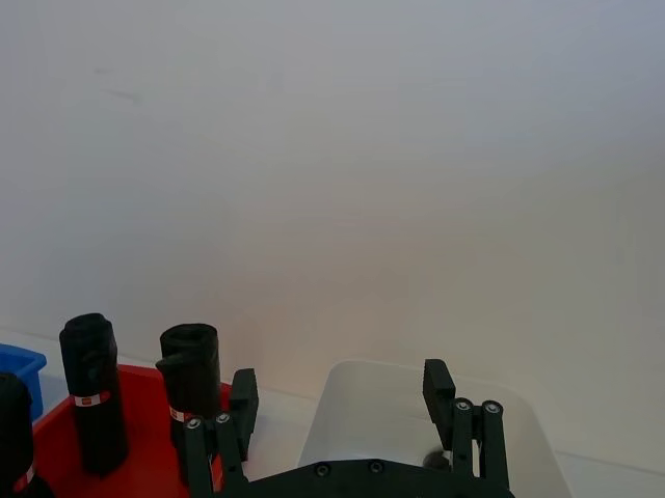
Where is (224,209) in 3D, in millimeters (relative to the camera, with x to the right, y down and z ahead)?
(-122, -47, 474)

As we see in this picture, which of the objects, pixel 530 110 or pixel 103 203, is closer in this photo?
pixel 530 110

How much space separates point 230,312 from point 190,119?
236mm

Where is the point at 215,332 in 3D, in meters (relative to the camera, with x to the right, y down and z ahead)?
(-0.100, 0.072, 0.355)

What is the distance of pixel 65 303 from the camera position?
1.869ft

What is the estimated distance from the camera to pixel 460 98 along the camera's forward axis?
0.387 metres

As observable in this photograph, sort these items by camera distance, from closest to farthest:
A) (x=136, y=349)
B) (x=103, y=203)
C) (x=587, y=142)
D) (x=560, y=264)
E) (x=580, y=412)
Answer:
(x=587, y=142)
(x=560, y=264)
(x=580, y=412)
(x=103, y=203)
(x=136, y=349)

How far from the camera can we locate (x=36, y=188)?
0.518 metres

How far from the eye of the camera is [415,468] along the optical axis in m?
0.112

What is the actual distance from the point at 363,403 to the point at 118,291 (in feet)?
1.157

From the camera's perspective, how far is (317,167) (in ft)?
1.432

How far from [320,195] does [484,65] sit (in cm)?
20.2

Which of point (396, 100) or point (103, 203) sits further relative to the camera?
point (103, 203)

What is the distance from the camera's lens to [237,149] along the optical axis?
449 mm

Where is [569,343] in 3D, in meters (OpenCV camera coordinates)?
(0.259, 0.103, 0.440)

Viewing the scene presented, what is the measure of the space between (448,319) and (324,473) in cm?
37.3

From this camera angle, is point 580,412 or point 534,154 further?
point 580,412

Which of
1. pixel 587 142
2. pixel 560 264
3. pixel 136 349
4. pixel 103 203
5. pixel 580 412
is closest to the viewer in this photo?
pixel 587 142

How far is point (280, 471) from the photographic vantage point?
0.424 m

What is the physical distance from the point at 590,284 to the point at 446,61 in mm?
267

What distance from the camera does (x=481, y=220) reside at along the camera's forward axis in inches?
16.47

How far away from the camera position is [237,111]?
43.6cm

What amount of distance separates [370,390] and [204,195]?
287mm
